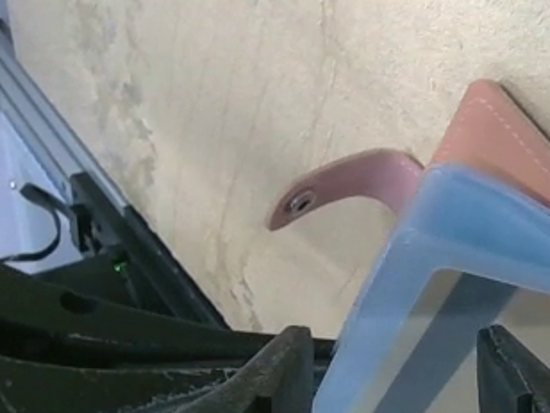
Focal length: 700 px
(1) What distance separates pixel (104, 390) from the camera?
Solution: 6.7 in
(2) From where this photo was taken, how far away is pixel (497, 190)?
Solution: 6.1 in
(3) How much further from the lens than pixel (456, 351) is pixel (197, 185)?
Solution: 7.7 in
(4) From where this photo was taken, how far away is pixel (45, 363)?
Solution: 6.9 in
